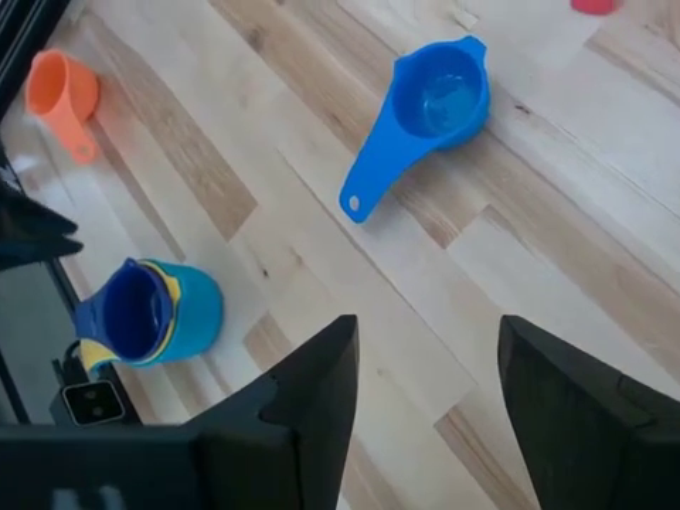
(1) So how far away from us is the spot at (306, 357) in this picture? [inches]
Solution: Somewhere near 3 inches.
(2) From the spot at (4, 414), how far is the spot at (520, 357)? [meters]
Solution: My estimate is 2.60 meters.
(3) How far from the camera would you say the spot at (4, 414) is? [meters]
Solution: 2.12 meters or so.
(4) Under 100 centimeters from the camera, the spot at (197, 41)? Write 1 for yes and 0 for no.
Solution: 1
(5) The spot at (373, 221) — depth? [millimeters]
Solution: Around 341 millimeters.
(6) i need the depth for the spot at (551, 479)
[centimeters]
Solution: Depth: 7 centimeters.
